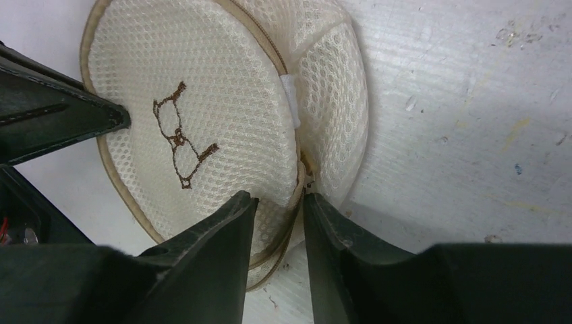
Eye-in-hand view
With the camera turning rightward, would whatever is at the centre of the current view leave the shot earlier or later than the small brown bra emblem at (165, 109)? -> Later
For someone facing the lens head-on, which arm, right or left, would have to reach across their body to touch the small brown bra emblem at (165, 109)? -> Left
